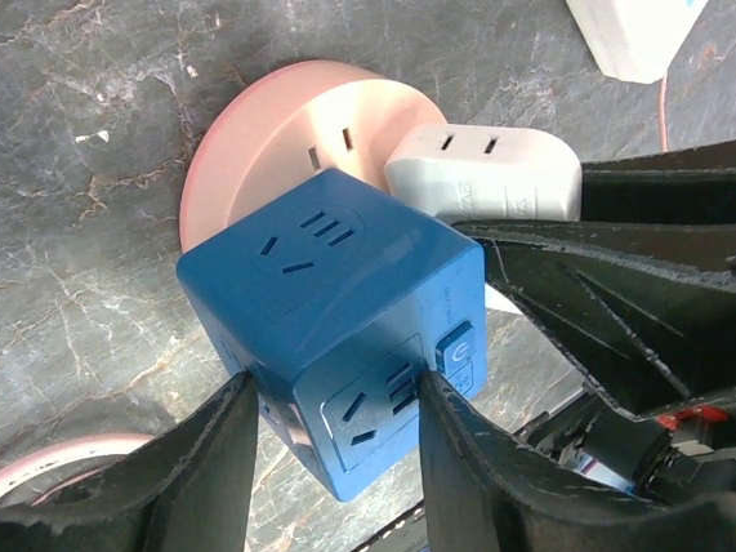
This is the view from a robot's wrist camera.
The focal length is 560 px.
For a vector drawn from the white adapter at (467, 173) to the blue cube plug in image coordinates, does its horizontal component point left or right? left
Sweeping your gaze from the left side of the picture, which of the white adapter or the blue cube plug would you notice earlier? the blue cube plug
